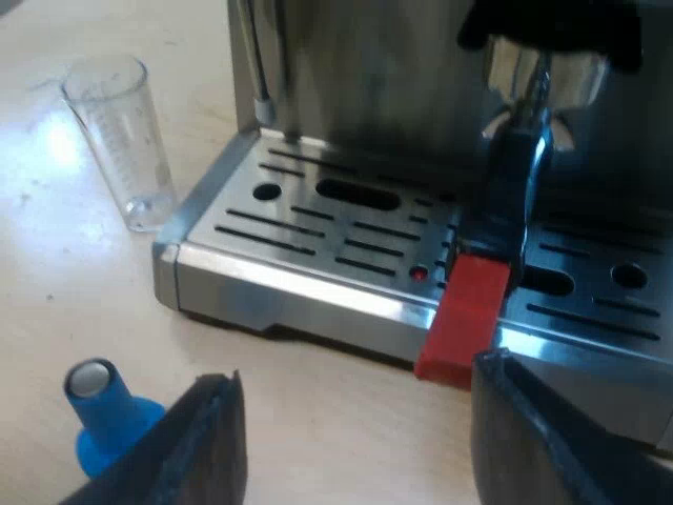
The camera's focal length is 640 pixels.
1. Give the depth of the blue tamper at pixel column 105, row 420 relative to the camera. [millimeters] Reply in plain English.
It's roughly 314mm from the lens.
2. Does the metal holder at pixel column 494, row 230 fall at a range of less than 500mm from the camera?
Yes.
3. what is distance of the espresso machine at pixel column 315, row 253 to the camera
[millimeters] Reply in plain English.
That's 377mm.
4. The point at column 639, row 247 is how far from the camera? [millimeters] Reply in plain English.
It's roughly 373mm from the lens.
